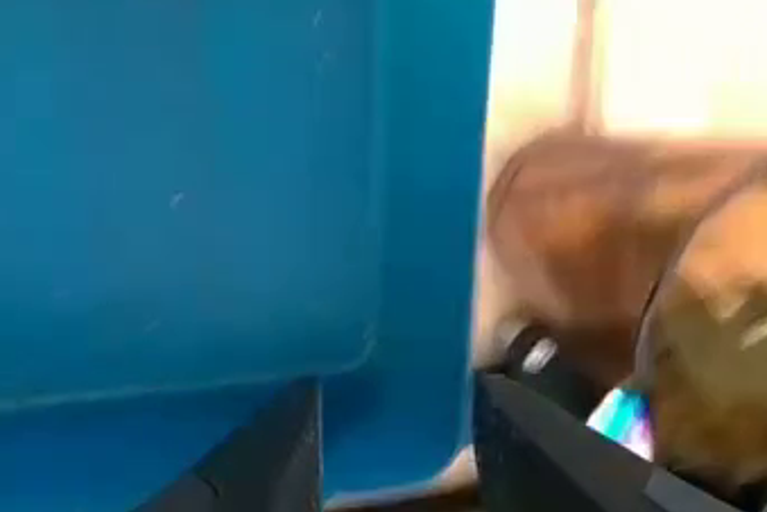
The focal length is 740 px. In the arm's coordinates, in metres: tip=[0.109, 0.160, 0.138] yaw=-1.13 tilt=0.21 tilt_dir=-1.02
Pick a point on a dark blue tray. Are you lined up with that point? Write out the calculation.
Dark blue tray: at (26, 159)
Going straight down, the gripper lands at: (276, 187)
Error right in the image ≈ -0.079 m
Error up in the image ≈ 0.012 m
Image right, in the arm's axes = (cos(yaw), sin(yaw)) = (cos(-1.13), sin(-1.13)) = (0.427, -0.904)
Image up, in the arm's axes = (-sin(yaw), cos(yaw)) = (0.904, 0.427)
Move = error right × image right + error up × image up = -0.079 × (0.427, -0.904) + 0.012 × (0.904, 0.427) = (-0.023, 0.077) m
Target = tip + move = (0.109, 0.160) + (-0.023, 0.077) = (0.086, 0.237) m
Distance to move = √((-0.023)² + 0.077²) = 0.080 m
Lined up (within 0.02 m)? 0.080 ≥ 0.02, so no
